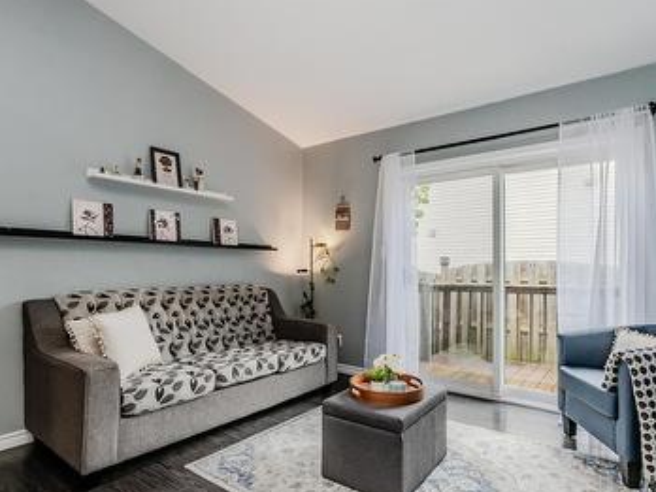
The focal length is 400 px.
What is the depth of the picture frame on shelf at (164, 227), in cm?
327.3
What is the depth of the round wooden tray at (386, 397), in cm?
207.4
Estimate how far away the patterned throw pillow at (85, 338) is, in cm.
247.5
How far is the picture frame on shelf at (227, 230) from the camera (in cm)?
377.1
